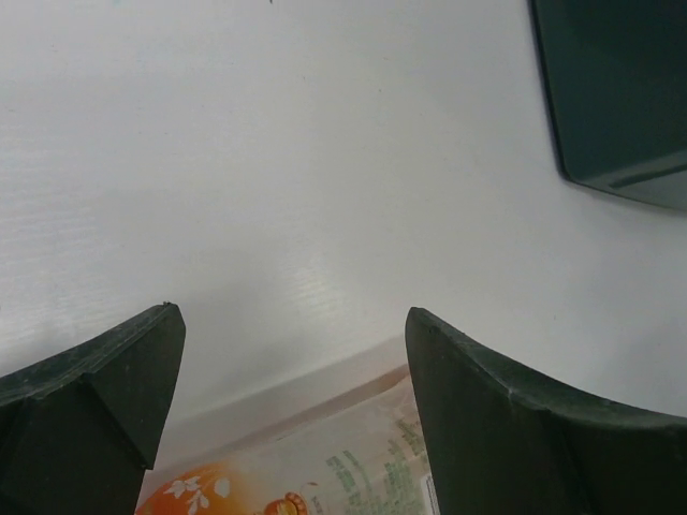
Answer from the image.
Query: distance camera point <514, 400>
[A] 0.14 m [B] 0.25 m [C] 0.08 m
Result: [C]
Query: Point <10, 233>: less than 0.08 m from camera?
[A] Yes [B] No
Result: [B]
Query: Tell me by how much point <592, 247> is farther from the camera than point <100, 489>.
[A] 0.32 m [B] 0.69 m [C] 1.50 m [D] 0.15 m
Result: [A]
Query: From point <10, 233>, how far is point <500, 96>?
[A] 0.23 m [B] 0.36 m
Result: [B]
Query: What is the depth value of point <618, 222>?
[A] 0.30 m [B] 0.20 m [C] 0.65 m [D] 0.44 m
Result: [D]
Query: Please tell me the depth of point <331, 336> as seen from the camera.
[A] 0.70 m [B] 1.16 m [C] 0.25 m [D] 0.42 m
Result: [C]
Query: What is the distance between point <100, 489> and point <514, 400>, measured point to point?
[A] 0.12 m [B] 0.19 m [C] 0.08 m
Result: [C]
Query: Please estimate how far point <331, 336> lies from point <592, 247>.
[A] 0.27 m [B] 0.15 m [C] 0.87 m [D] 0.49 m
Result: [A]
